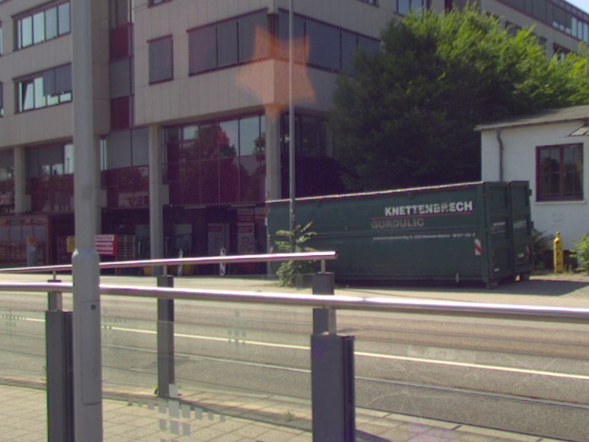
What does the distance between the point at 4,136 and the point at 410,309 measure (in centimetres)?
3430

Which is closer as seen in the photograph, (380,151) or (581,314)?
(581,314)

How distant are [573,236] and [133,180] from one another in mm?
22531

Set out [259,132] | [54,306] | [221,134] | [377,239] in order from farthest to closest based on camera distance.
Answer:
[259,132] → [221,134] → [377,239] → [54,306]

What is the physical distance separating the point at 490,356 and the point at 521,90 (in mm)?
18789

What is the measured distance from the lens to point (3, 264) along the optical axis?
41.9 meters

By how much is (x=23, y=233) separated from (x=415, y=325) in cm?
3239

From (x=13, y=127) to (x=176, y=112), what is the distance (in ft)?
46.4

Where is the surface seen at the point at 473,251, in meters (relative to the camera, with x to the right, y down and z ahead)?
(4.25, 0.70, 18.05)

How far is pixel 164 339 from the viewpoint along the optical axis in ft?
35.4

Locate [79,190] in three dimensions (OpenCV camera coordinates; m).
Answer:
(-0.84, -0.11, 2.89)

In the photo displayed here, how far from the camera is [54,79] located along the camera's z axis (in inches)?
111

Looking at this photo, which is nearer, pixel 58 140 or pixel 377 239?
pixel 58 140

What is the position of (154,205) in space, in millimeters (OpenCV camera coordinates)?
(-6613, -683, 35190)

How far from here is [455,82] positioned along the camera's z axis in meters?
25.9

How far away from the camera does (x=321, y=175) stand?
34099 mm

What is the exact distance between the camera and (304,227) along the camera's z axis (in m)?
21.3

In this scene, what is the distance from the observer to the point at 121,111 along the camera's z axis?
3811cm

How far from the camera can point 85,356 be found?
9505 millimetres

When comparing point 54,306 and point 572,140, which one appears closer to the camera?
point 54,306

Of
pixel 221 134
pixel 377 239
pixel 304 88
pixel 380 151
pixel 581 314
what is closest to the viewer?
pixel 581 314

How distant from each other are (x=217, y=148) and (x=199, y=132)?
1.44 metres

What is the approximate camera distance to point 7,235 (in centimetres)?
4155
